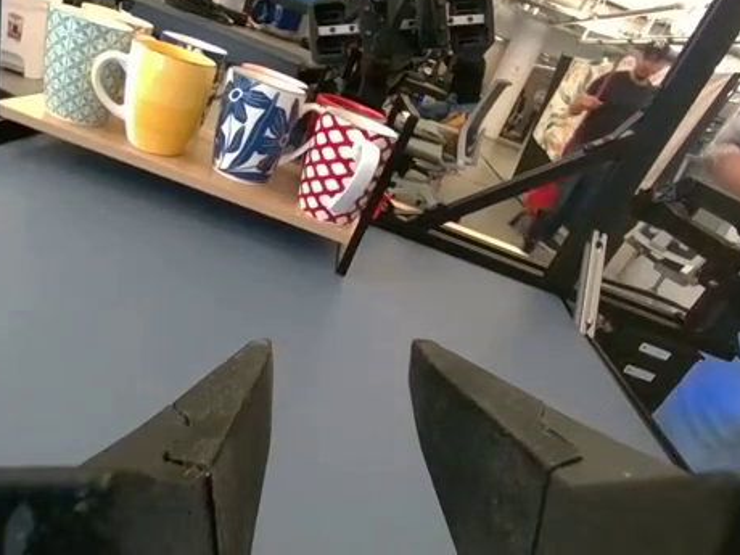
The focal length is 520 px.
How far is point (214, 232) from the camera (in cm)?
52.7
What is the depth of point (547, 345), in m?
0.561
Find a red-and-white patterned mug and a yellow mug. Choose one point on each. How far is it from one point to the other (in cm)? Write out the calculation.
Red-and-white patterned mug: pixel (346, 150), depth ≈ 50.1 cm
Yellow mug: pixel (168, 87), depth ≈ 51.3 cm
Difference across the image ≈ 18.7 cm
Depth difference = 51.3 - 50.1 = 1.2 cm
Total distance = √(difference across the image² + depth difference²) = √(18.7² + 1.2²) = 18.7 cm
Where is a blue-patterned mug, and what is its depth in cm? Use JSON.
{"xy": [86, 32], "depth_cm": 50.3}
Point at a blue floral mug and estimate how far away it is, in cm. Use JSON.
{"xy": [264, 105], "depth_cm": 51.8}
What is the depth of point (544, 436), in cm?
6.6
